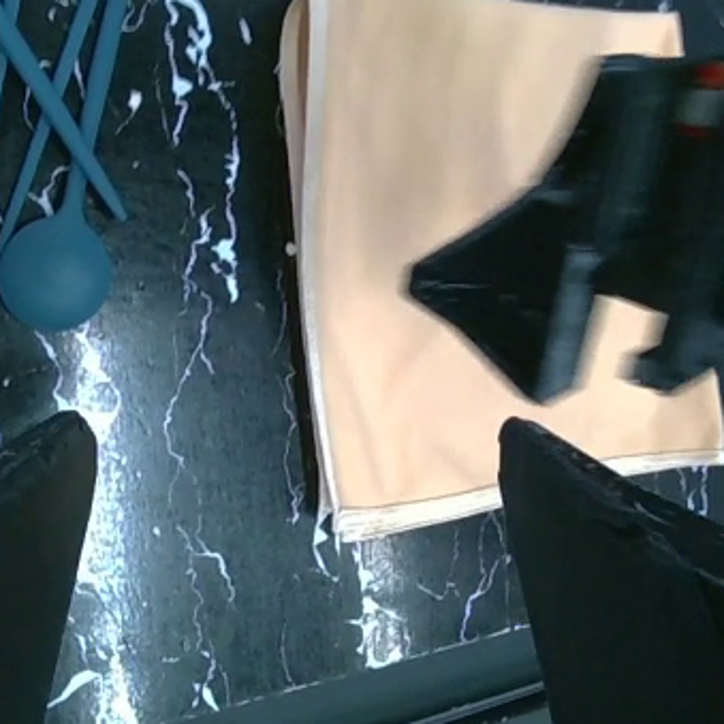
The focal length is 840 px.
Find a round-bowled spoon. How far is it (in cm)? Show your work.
Position in the image: (56, 276)
Edges: (26, 224), (106, 294)
Size in pixels = √((106 - 26)² + (294 - 224)²) = 106 px
Real size ≈ 4.0 cm
Depth = focal length × real size / size in pixels = 840 × 4.0 / 106 = 31.7 cm
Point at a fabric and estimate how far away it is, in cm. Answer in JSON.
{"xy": [430, 97], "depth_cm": 40.0}
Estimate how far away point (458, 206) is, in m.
0.407
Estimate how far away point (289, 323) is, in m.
0.368
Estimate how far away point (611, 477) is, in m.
0.112
